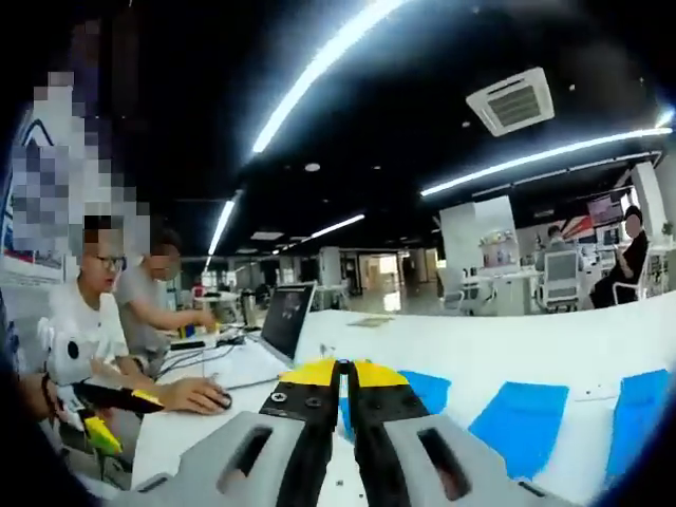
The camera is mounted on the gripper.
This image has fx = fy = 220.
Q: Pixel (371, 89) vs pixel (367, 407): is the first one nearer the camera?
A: No
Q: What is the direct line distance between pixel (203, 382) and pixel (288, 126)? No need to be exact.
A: Approx. 2.5m
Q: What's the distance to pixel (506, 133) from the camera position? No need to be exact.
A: Approx. 2.0m
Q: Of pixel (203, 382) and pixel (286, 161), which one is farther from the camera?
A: Pixel (286, 161)
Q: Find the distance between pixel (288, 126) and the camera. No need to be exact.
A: Approx. 2.2m
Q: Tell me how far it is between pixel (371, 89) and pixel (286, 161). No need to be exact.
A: Approx. 1.6m
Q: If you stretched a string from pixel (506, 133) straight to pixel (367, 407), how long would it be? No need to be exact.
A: Approx. 3.2m
